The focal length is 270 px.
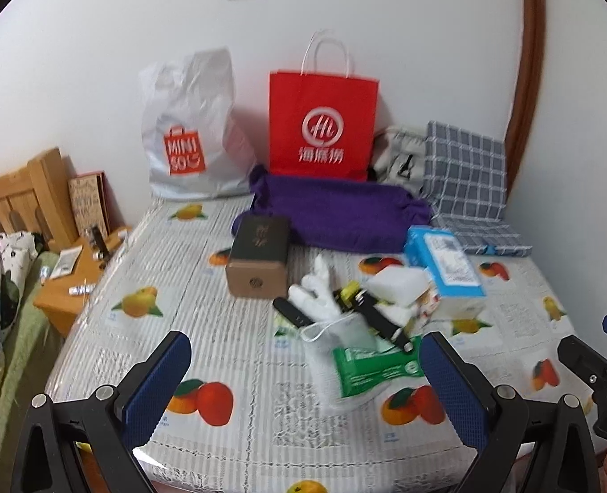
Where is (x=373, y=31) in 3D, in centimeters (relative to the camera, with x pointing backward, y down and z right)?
(-50.1, -52.7, 16.9)

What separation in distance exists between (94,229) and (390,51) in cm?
92.0

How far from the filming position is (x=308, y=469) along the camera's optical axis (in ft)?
0.66

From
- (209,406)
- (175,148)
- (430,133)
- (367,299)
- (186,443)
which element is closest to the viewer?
(186,443)

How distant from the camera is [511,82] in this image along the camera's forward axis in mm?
534

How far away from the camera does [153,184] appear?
1.852 feet

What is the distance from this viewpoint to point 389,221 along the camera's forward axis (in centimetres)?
54.9

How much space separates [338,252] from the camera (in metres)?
0.47

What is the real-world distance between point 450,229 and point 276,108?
438 millimetres

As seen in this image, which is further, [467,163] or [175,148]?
[467,163]

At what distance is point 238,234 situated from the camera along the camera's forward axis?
15.43 inches

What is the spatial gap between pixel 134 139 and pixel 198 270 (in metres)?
0.53

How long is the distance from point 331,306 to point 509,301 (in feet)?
1.14

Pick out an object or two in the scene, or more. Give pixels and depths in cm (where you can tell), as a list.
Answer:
- clear pouch (355, 331)
- wooden headboard (8, 204)
- purple towel (337, 213): 56.3 cm
- white plastic bag (190, 129): 45.0 cm
- red paper bag (322, 120): 53.4 cm
- white glove (317, 295): 32.9 cm

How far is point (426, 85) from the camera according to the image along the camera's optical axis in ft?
1.90

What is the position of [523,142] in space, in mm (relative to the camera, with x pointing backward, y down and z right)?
(-594, -329, 671)

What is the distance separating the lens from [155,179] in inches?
21.48

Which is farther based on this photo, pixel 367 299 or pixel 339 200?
pixel 339 200
